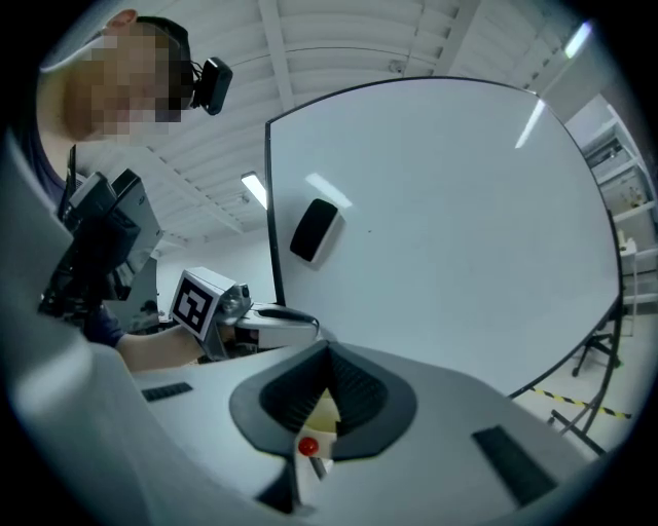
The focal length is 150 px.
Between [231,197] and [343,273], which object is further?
[231,197]

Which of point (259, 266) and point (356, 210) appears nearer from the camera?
point (356, 210)

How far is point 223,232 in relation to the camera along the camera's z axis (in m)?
3.327

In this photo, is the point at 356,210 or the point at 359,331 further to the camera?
the point at 356,210

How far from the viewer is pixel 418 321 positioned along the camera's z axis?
0.755 ft

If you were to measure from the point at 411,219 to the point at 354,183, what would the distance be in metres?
0.131

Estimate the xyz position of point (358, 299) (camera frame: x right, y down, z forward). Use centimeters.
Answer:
(5.2, 6.6, 26.3)

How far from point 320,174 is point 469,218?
12.25 inches

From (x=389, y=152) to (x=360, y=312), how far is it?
0.327m

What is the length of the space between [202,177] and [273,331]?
2653 millimetres

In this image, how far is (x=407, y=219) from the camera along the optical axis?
0.254 m

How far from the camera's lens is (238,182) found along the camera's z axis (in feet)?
6.757

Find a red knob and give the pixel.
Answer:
(307, 446)

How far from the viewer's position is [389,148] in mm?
275

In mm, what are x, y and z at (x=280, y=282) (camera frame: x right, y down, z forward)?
(-100, 43, 313)

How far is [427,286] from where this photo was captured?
23.3cm

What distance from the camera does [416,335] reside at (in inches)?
8.98

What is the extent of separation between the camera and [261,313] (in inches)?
8.64
